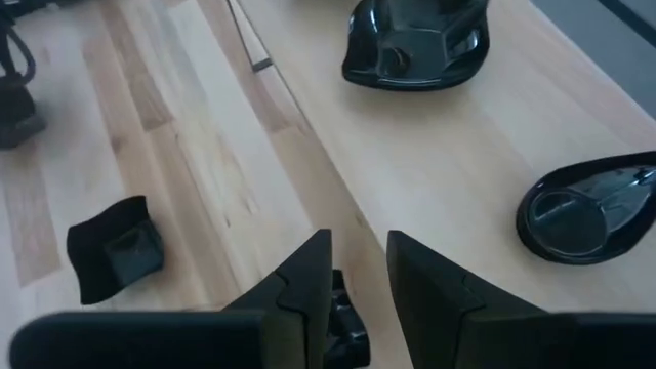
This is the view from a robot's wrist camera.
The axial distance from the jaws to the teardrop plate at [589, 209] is 6 centimeters.
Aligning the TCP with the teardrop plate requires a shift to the right.
